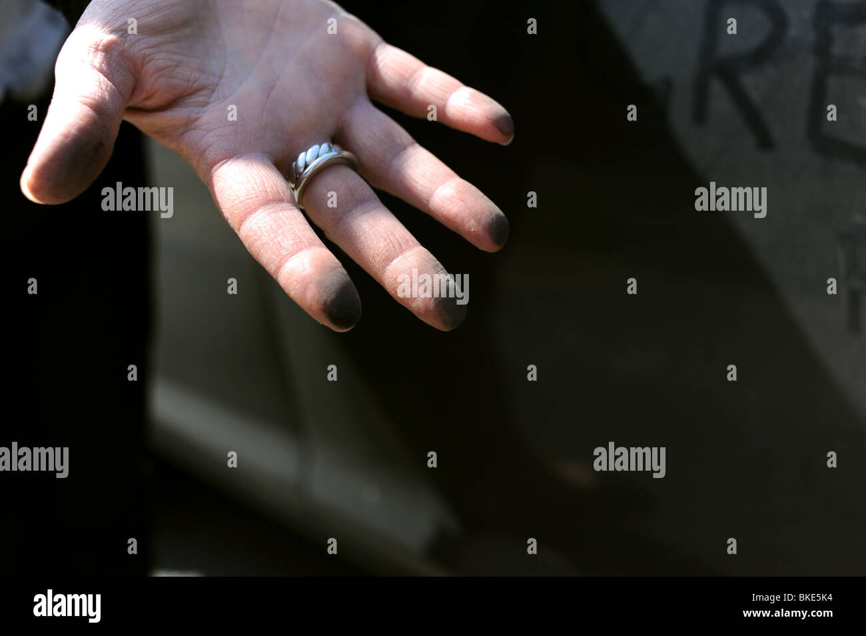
- What is the longest measurement of the silver ring, in cm? Roughly is fine.
- 2 centimeters.
- Looking at this photo, what's the depth of the silver ring?
1. 33 centimeters
2. 10 centimeters
3. 18 centimeters
4. 62 centimeters
- 1.
